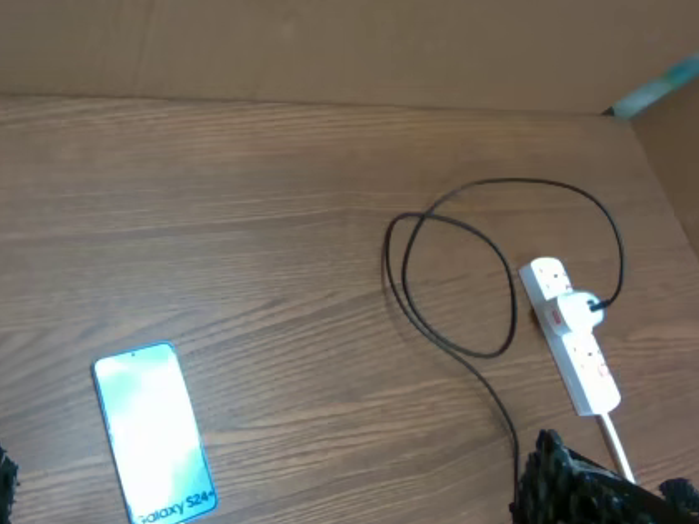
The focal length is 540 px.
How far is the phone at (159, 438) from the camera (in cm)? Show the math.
Actual span ≈ 7.6 cm
Edges: (112, 450), (197, 429)
Span in the image = √((197 − 112)² + (450 − 429)²) = 88 px
Distance = focal length × actual span / span in the image = 540 × 7.6 / 88 = 46.6 cm
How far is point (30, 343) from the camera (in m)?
0.478
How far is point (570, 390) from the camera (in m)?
0.683
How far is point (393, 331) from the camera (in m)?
0.623
